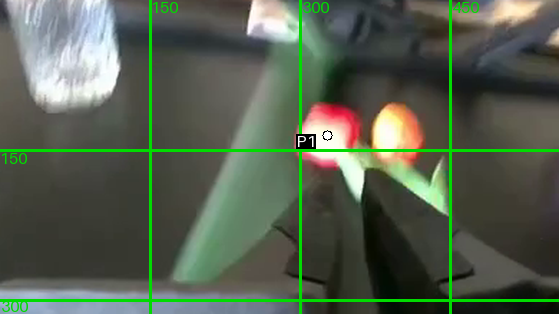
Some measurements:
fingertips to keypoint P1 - 0.23 m
